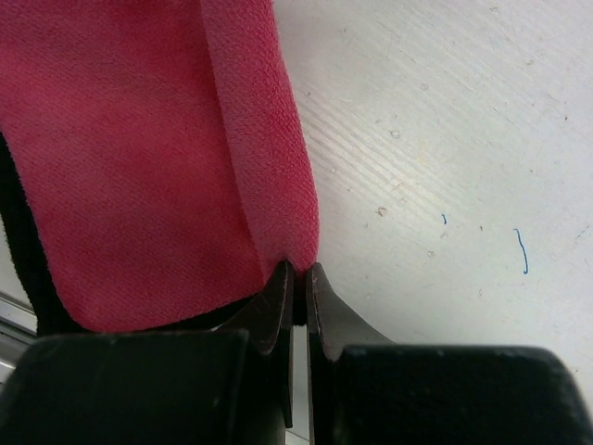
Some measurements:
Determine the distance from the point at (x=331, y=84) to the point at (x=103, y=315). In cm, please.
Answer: Roughly 13.5cm.
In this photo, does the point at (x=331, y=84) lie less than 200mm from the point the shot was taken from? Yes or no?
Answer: Yes
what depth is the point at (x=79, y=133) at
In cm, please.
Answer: Depth: 13.6cm.
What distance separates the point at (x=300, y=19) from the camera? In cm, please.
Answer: That's 15.6cm.
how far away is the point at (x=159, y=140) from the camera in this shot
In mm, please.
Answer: Estimated at 141mm.
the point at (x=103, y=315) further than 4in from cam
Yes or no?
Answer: Yes
